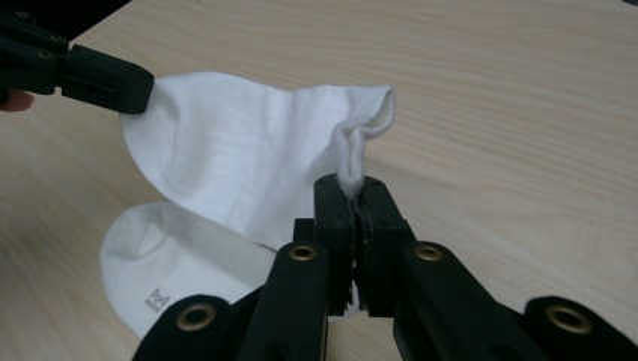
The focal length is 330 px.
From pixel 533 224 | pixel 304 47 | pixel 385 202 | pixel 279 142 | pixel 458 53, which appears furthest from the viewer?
pixel 304 47

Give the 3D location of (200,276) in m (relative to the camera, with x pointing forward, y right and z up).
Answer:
(0.199, -0.072, -0.058)

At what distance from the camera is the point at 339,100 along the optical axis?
0.131 m

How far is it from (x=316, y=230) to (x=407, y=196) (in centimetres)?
14.4

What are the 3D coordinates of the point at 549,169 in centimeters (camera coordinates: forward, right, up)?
(20.3, 14.5, 0.7)

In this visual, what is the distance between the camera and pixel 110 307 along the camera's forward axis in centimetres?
20.1

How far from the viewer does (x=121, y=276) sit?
0.678 ft

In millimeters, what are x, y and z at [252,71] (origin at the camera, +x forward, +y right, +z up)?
(311, -63, 103)

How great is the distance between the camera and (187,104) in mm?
181

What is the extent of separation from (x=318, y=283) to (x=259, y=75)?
0.905 feet

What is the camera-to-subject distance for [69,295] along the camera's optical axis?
21.0 centimetres

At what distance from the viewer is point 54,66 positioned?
15.7 cm

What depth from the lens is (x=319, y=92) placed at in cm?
14.2

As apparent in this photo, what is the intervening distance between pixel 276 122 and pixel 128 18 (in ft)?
1.253

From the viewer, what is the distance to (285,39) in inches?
13.00

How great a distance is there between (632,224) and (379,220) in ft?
0.604

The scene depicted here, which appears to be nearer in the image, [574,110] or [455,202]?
[455,202]

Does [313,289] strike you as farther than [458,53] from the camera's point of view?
No

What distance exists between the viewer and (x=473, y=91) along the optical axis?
0.250 meters

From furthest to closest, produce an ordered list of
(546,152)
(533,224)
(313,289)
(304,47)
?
(304,47)
(546,152)
(533,224)
(313,289)

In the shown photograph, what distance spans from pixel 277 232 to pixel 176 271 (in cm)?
9.5

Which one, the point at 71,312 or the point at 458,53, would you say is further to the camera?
the point at 458,53

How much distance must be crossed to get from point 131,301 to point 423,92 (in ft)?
0.822
